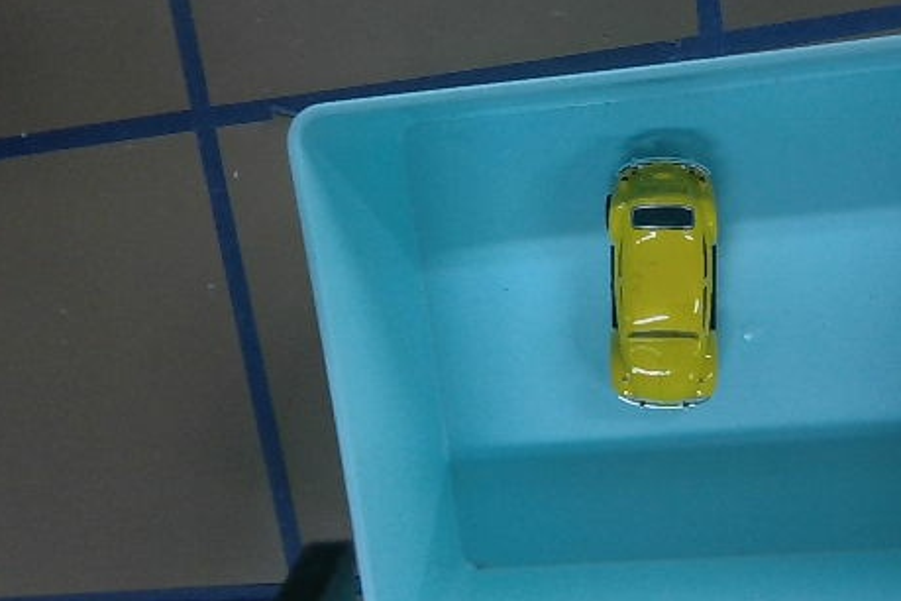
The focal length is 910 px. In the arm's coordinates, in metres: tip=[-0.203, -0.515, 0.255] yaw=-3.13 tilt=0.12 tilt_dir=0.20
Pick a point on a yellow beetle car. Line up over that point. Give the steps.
Yellow beetle car: pixel (664, 283)
Where the gripper would land: (652, 306)
Offset right in the picture ≈ 0.004 m
Offset up in the picture ≈ 0.010 m
Picture right, in the arm's axes = (cos(yaw), sin(yaw)) = (cos(-3.13), sin(-3.13)) = (-1.000, -0.012)
Picture up, in the arm's axes = (-sin(yaw), cos(yaw)) = (0.012, -1.000)
Move = offset right × picture right + offset up × picture up = 0.004 × (-1.000, -0.012) + 0.010 × (0.012, -1.000) = (-0.004, -0.010) m
New position = tip + move = (-0.203, -0.515) + (-0.004, -0.010) = (-0.207, -0.525) m
Distance to move = √((-0.004)² + (-0.010)²) = 0.011 m
Lined up already (within 0.02 m)? 0.011 < 0.02, so yes
